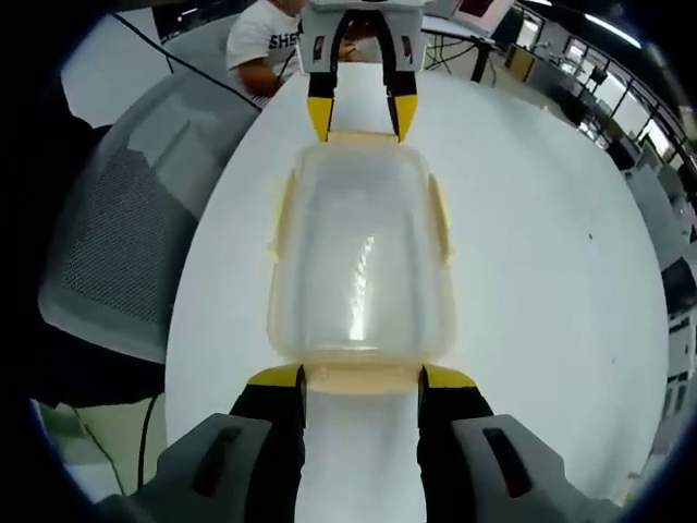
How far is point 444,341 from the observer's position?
0.606ft

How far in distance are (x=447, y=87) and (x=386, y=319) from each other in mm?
543

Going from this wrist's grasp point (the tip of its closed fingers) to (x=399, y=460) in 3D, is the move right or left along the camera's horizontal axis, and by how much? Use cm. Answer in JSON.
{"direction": "right", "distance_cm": 2.6}

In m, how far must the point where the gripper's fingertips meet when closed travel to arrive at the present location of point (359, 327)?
0.040

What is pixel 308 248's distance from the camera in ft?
0.652

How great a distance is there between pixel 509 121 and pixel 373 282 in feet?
1.603

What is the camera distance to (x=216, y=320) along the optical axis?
196 mm

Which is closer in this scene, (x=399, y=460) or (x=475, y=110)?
(x=399, y=460)

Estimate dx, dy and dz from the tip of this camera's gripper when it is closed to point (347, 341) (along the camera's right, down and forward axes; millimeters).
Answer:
(-17, -1, 33)

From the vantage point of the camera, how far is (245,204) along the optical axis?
0.816 feet

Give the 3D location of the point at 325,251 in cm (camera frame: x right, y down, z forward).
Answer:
(-2.7, -1.3, 19.8)

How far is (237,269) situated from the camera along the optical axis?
0.216 m

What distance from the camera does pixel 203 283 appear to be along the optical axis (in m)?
0.210

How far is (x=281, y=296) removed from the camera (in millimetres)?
184

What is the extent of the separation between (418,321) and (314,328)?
0.080 meters

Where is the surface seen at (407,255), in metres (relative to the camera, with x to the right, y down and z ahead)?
(0.045, -0.009, 0.198)

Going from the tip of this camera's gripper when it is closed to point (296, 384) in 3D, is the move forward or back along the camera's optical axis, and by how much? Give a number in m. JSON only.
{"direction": "back", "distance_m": 0.040}

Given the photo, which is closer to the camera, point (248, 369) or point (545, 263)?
point (248, 369)

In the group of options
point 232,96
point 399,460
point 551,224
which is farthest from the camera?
point 232,96

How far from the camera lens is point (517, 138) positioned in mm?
320

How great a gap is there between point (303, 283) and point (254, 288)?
6.2cm

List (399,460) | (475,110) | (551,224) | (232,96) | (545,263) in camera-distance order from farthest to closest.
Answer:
1. (475,110)
2. (232,96)
3. (551,224)
4. (545,263)
5. (399,460)

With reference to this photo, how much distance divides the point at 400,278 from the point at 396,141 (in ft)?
0.405

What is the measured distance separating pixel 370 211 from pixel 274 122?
0.263m

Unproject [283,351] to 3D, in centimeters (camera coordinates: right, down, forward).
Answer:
(-5.8, 6.8, 17.0)

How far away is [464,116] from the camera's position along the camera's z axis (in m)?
0.333

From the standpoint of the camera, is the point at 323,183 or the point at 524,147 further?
the point at 524,147
